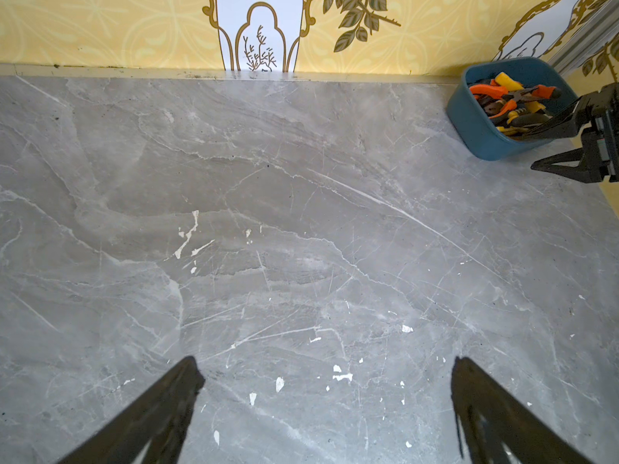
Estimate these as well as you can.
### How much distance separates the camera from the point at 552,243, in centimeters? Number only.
40.9

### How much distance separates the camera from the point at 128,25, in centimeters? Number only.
36.3

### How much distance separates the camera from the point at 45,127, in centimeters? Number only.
34.5

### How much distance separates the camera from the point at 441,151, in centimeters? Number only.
44.0

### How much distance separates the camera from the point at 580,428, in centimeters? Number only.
31.9

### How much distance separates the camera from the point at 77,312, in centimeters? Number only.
28.4

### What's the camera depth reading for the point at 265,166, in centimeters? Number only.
37.6

